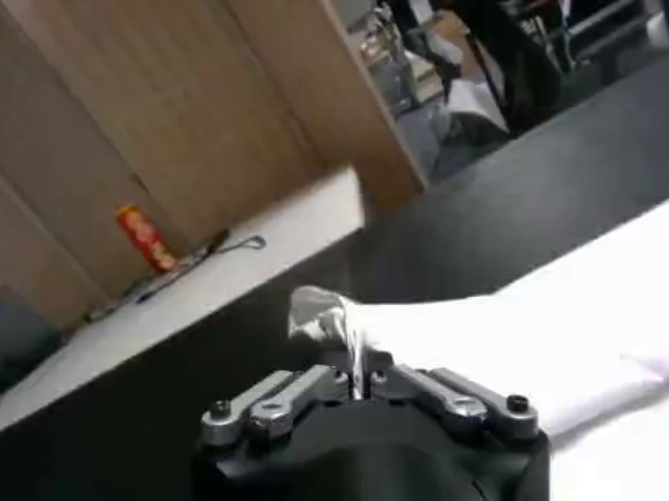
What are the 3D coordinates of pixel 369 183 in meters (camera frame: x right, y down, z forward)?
(0.094, -0.180, 1.207)

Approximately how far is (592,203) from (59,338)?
1.29m

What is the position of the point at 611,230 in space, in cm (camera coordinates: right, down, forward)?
(20.6, -1.5, 33.3)

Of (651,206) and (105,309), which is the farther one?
(105,309)

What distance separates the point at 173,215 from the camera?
139.2 cm

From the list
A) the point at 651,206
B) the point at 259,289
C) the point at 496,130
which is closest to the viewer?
the point at 651,206

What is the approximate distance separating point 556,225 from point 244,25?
111.4cm

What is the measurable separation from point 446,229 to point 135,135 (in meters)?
1.12

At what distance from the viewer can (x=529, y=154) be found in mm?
531

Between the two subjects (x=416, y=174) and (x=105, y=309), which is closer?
(x=416, y=174)

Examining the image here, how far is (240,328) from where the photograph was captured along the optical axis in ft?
1.89

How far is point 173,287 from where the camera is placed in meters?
1.05

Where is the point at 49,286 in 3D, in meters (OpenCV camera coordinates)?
(-1.042, 0.132, 1.632)

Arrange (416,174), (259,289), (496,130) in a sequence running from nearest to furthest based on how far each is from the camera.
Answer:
(259,289) < (416,174) < (496,130)

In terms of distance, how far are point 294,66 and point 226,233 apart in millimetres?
482

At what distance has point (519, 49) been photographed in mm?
1505

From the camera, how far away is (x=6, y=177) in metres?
1.48

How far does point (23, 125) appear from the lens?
1350 millimetres

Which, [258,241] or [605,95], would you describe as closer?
[605,95]

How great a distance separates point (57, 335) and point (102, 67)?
0.74m

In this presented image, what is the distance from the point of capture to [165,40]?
124.0 cm

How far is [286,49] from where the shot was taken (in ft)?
3.70

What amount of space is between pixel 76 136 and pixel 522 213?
1321 millimetres
